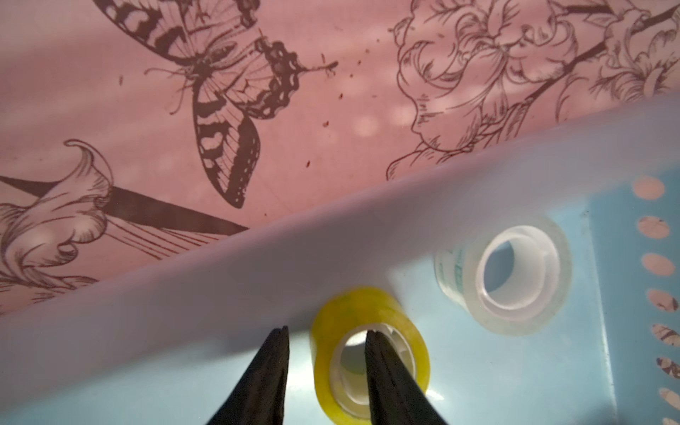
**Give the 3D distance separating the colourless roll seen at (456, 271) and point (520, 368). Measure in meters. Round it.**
I get 0.06 m.

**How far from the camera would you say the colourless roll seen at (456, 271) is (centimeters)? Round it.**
It's about 9 cm away.

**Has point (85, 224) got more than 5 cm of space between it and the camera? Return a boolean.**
true

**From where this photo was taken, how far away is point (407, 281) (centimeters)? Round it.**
Point (407, 281) sits about 10 cm away.

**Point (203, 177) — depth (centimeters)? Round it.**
About 9 cm.

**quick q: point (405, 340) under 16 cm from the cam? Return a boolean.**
true

